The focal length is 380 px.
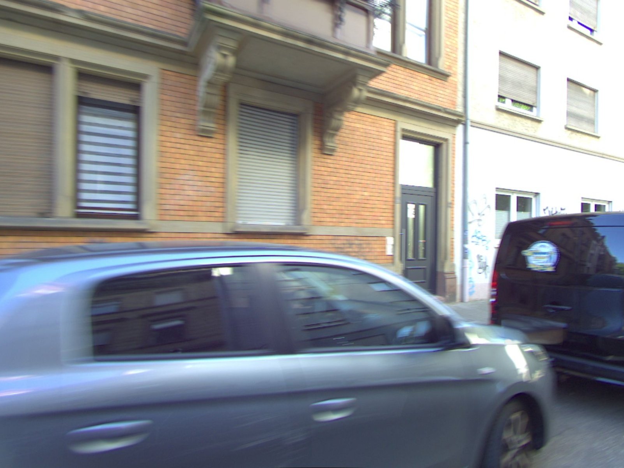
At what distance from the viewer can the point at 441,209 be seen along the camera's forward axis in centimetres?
823

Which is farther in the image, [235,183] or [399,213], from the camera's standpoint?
[399,213]

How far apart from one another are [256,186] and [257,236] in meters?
0.82

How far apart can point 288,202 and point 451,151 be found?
399cm

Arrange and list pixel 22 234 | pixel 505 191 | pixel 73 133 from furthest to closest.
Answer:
pixel 505 191 > pixel 73 133 > pixel 22 234

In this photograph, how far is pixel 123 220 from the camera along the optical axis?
517 cm

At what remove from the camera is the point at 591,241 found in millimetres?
3370

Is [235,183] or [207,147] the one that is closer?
[207,147]

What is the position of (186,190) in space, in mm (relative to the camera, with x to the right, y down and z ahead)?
(-1818, -602, 5626)

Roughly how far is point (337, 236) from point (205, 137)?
2.76 metres

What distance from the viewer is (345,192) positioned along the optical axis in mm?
7004

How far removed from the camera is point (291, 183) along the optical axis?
6639mm

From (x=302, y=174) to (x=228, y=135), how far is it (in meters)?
1.35

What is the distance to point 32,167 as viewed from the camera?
490 centimetres

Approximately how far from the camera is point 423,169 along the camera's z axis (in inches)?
346

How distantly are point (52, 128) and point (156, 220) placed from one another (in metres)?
1.61

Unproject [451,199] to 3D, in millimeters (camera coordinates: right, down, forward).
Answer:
(3102, -733, 8442)

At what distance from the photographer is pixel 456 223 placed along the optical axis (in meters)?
8.49

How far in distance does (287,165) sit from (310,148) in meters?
0.48

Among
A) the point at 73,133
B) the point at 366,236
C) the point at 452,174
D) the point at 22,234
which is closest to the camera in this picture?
the point at 22,234

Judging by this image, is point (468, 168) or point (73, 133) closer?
point (73, 133)

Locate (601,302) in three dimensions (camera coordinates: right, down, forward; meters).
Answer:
(2.57, 0.59, 3.35)

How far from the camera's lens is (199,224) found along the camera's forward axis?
5.75 metres
